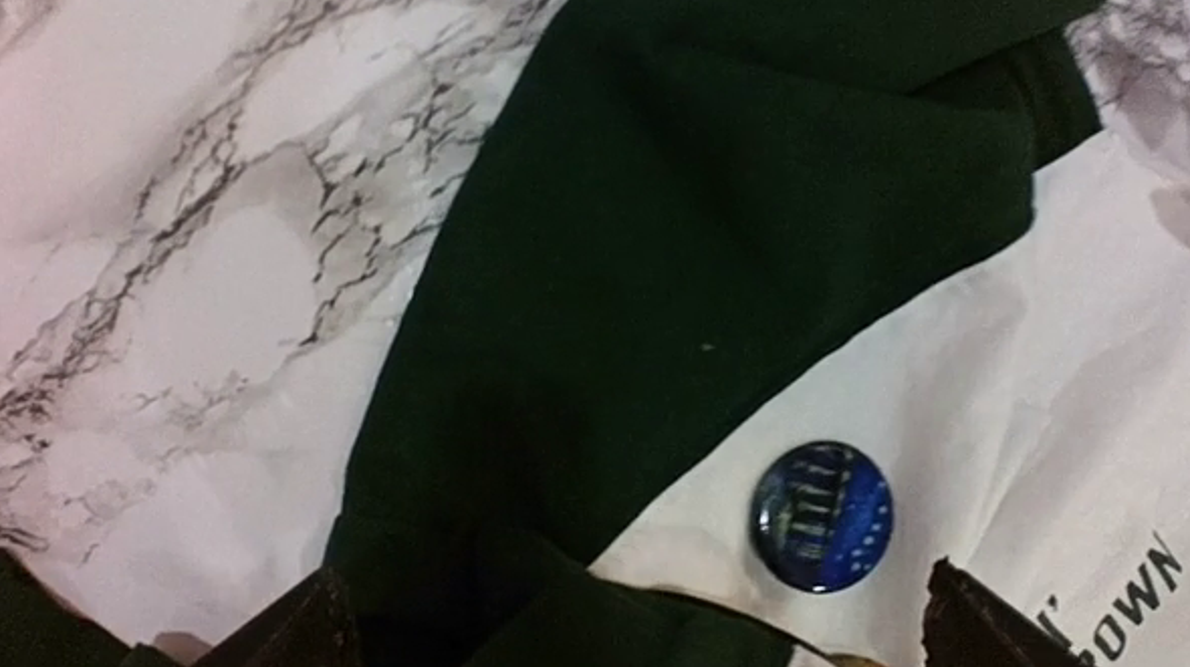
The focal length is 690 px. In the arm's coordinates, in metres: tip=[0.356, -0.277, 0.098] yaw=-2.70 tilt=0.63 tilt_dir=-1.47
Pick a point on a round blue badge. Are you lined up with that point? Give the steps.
Round blue badge: pixel (819, 506)
Where the gripper would land, going straight down: (567, 520)
Error right in the picture ≈ 0.069 m
Error up in the picture ≈ -0.001 m
Picture right, in the arm's axes = (cos(yaw), sin(yaw)) = (cos(-2.70), sin(-2.70)) = (-0.904, -0.427)
Picture up, in the arm's axes = (-sin(yaw), cos(yaw)) = (0.427, -0.904)
Move = error right * picture right + error up * picture up = 0.069 * (-0.904, -0.427) + (-0.001) * (0.427, -0.904) = (-0.063, -0.029) m
Target = tip + move = (0.356, -0.277) + (-0.063, -0.029) = (0.293, -0.306) m
Length of the move = sqrt((-0.063)^2 + (-0.029)^2) = 0.069 m
Lined up (within 0.02 m)? 0.069 >= 0.02, so no
